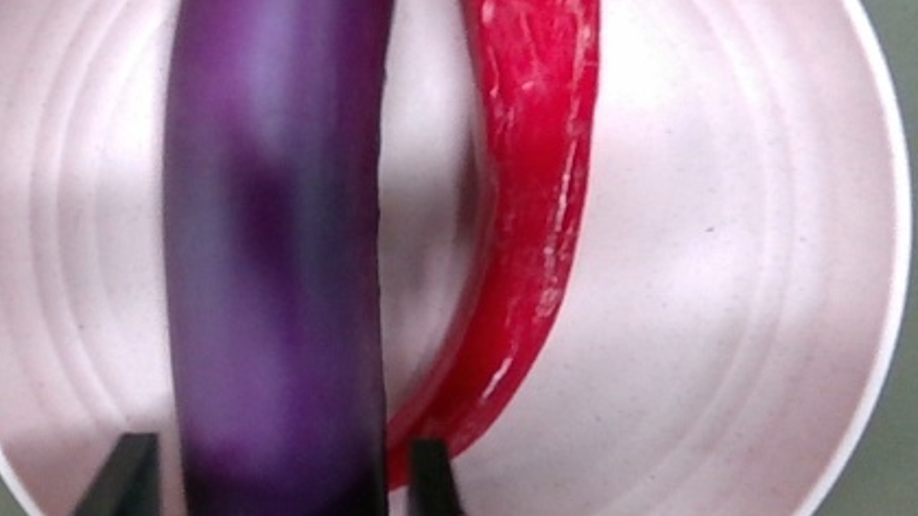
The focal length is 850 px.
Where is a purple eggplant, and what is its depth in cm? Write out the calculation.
Position in the image: (272, 145)
Edges: (163, 197), (375, 201)
Span in pixels = √((375 - 163)² + (201 - 197)²) = 212 px
Real span ≈ 3.6 cm
Distance = focal length × real span / span in pixels = 850 × 3.6 / 212 = 14.4 cm
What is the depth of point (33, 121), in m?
0.182
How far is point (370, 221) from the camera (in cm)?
14.8
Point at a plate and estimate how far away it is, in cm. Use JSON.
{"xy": [689, 414], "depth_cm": 18.3}
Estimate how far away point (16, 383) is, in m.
0.180
